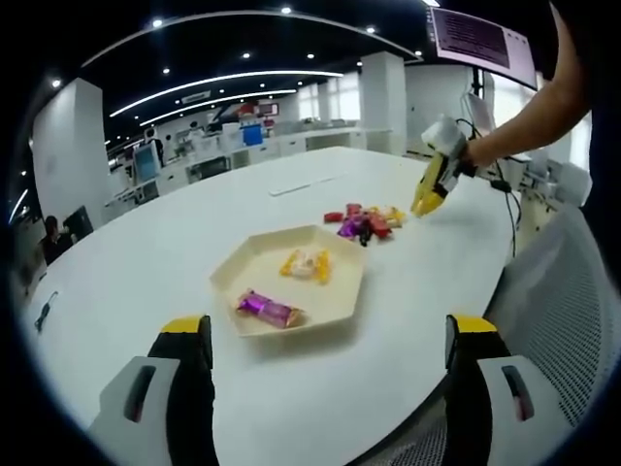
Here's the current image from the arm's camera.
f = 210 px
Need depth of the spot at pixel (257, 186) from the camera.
27.8 inches.
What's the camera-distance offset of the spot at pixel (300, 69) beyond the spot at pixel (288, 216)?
151.1 inches.
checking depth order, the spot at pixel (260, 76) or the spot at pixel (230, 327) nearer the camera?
The spot at pixel (230, 327).
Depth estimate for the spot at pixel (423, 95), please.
144.5 inches.
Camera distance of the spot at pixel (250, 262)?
12.4 inches.
